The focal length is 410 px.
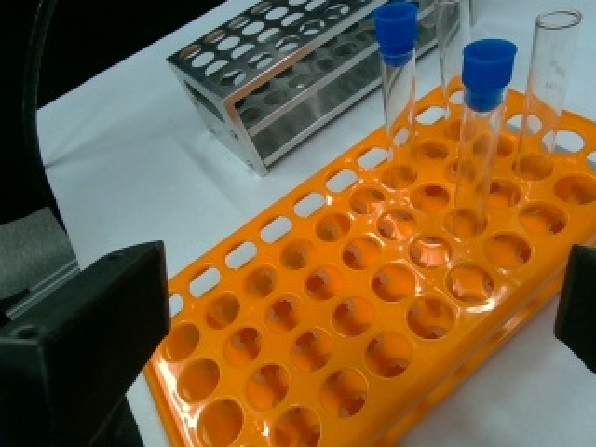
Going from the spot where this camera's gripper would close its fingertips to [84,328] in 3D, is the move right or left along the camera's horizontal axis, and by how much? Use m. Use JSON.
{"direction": "left", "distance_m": 0.049}

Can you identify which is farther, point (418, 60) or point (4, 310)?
point (4, 310)

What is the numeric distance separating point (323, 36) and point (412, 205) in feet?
0.500

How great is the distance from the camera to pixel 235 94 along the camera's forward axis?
0.266 metres

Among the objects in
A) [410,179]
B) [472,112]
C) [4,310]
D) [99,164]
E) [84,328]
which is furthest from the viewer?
[4,310]

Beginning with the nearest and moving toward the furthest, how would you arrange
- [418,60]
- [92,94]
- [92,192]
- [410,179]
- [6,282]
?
1. [410,179]
2. [418,60]
3. [92,192]
4. [92,94]
5. [6,282]

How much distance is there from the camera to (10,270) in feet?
4.786

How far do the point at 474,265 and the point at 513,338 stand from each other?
0.053m

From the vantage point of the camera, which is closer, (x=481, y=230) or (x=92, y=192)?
(x=481, y=230)

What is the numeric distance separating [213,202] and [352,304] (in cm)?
17.6

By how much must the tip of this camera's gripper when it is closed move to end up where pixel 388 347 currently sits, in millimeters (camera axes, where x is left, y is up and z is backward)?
(-22, -44, -51)

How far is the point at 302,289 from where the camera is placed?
0.185 metres

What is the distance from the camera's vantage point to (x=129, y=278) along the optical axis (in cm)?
7.9

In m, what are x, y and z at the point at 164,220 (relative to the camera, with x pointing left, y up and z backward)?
(0.104, 0.002, -0.323)

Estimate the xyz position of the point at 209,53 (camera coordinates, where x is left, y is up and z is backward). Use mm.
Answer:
(67, 129, -310)

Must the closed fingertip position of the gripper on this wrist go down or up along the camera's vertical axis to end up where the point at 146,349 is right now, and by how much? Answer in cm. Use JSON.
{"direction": "down", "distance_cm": 1.9}

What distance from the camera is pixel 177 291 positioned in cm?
20.8

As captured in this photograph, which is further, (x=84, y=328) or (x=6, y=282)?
(x=6, y=282)

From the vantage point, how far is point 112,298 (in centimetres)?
7.3

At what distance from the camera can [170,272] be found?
28.6 cm

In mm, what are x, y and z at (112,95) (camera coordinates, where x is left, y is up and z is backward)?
(218, 151, -488)

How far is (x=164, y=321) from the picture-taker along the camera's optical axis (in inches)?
3.64

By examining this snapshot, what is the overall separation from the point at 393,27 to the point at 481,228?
93mm

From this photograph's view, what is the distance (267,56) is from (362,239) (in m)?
0.162

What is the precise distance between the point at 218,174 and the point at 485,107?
0.241m

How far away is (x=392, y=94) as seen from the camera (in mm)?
173

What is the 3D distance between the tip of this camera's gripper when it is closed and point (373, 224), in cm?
8.6
